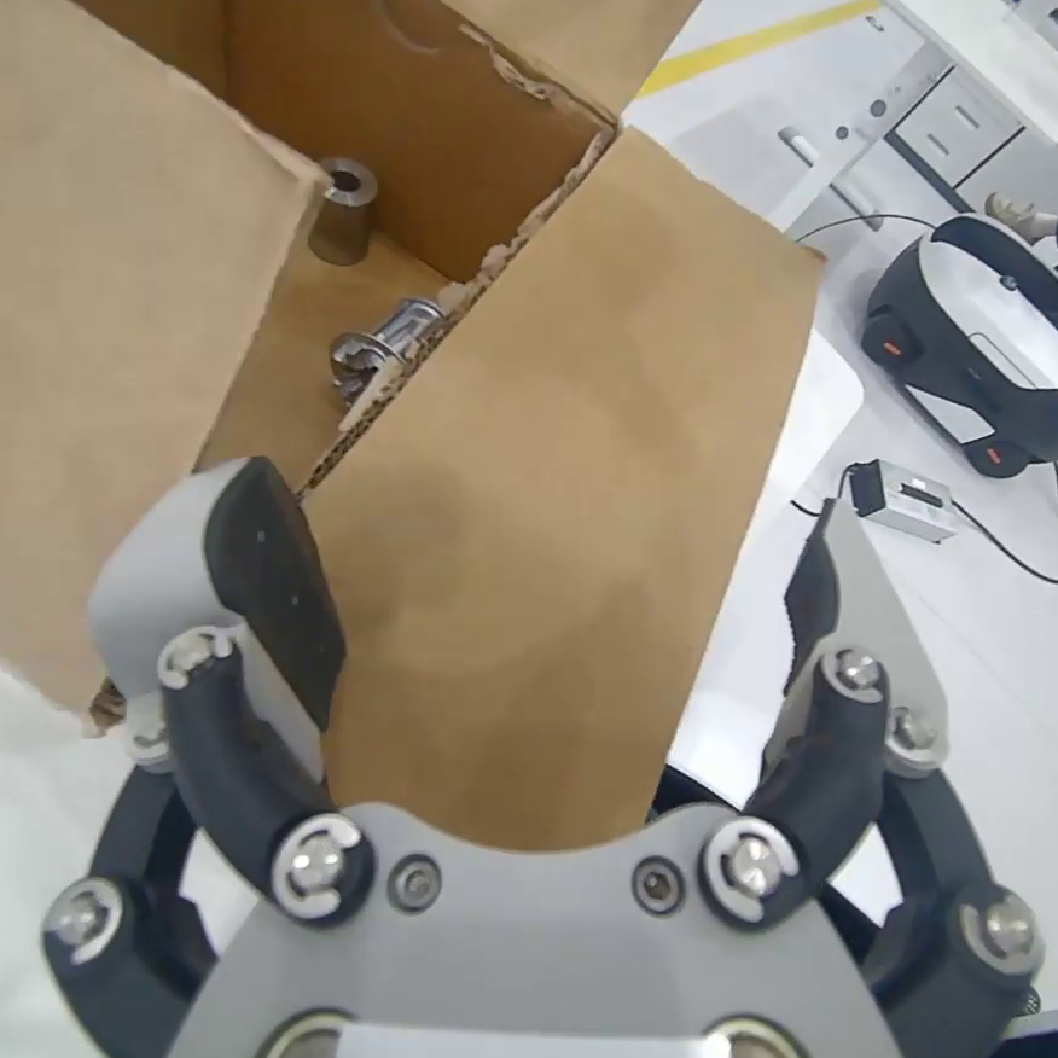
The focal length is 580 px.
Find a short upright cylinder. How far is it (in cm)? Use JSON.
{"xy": [347, 207], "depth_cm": 33.1}
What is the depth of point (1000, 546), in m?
1.54
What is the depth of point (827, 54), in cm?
248.9
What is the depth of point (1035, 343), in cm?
136.7
